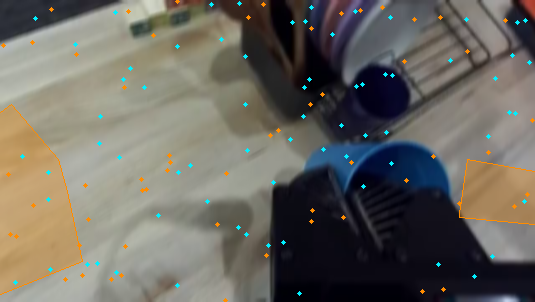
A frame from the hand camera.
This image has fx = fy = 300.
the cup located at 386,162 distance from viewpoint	0.20 m
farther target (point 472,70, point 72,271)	point 472,70
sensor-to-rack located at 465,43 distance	0.59 m
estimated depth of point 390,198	0.14 m
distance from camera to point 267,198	0.43 m
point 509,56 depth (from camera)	0.61 m
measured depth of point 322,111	0.49 m
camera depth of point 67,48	0.45 m
